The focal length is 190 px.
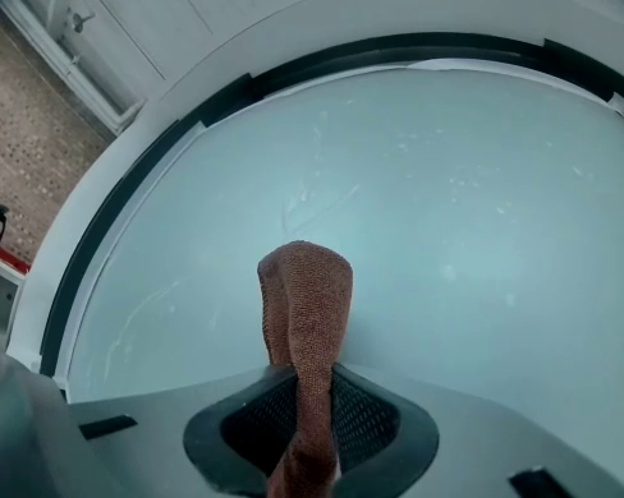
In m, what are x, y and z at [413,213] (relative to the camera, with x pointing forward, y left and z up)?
(0.158, -0.089, 0.033)

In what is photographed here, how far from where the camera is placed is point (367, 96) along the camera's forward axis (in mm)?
338

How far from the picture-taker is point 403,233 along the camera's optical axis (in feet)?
0.500

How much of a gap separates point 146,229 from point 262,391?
0.563 m

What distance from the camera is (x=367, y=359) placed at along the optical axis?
0.368ft

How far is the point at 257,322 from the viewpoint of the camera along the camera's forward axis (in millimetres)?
158

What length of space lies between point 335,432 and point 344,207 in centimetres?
18.2

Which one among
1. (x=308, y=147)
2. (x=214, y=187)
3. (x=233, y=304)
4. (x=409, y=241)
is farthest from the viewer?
(x=214, y=187)

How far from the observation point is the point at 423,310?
11.5 cm

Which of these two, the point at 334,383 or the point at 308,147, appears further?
the point at 308,147

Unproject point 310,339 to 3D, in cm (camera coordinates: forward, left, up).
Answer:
(9.1, 0.1, -4.6)

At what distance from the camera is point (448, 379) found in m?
0.087

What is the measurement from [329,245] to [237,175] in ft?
0.838

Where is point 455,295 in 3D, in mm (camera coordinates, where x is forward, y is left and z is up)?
(112, -100, -30)

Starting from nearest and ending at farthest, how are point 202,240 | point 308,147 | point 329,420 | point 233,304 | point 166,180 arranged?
1. point 329,420
2. point 233,304
3. point 202,240
4. point 308,147
5. point 166,180

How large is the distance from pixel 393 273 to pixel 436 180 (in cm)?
11.1

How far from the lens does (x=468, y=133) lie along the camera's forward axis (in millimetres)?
189

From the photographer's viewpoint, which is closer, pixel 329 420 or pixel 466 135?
pixel 329 420

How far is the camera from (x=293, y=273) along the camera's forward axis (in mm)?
103

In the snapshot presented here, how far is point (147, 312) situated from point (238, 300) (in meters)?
0.196

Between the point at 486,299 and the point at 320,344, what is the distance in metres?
0.117

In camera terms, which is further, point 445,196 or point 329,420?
point 445,196

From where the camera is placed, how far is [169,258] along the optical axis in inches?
11.18
